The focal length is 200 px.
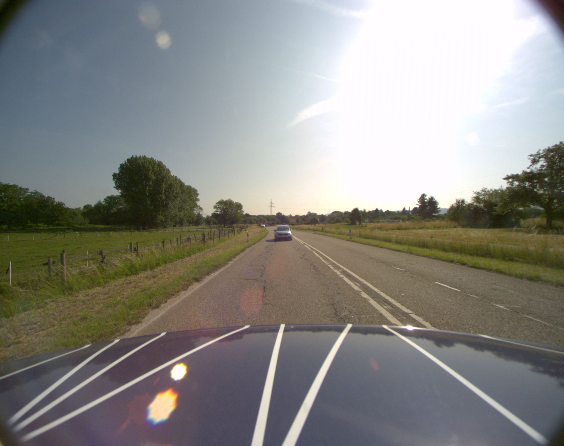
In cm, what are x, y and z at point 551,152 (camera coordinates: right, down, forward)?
(2520, -680, 1862)

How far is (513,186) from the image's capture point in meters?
20.3

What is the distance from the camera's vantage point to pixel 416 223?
105 ft

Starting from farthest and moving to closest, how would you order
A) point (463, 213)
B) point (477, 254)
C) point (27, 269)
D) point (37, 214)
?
point (37, 214), point (463, 213), point (27, 269), point (477, 254)

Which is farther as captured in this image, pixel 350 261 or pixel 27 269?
pixel 27 269

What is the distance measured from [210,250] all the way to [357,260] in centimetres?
1175

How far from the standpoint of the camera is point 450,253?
9524 millimetres

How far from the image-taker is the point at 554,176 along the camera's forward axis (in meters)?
18.4

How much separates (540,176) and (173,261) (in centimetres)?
3238

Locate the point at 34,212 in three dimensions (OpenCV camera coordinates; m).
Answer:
(-86.52, -4.35, 68.80)

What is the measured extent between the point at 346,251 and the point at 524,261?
269 inches

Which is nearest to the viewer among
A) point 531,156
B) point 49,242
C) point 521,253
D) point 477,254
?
point 521,253

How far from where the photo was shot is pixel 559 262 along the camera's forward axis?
19.6ft

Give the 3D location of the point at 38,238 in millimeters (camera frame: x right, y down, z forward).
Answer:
(-51068, 2837, 41377)

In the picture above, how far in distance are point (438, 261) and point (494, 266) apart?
63.4 inches

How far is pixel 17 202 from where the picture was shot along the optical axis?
6342 cm

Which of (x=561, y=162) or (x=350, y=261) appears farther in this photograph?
(x=561, y=162)

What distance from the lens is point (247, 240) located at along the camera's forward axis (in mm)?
21333

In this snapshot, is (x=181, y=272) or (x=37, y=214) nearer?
(x=181, y=272)

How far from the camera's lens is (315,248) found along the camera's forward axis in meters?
13.5

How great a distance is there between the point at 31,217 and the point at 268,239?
313ft

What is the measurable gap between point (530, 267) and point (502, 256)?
3.40 feet

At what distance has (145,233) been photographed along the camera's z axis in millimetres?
59576
